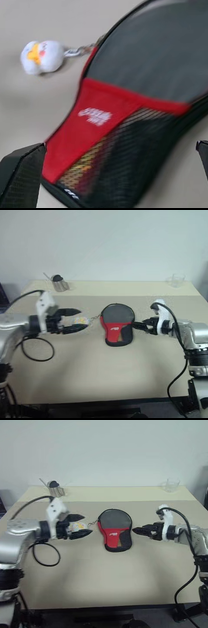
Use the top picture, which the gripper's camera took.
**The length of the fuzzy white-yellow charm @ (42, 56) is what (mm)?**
62

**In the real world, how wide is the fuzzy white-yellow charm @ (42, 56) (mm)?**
41

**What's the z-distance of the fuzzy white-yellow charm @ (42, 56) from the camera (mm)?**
321

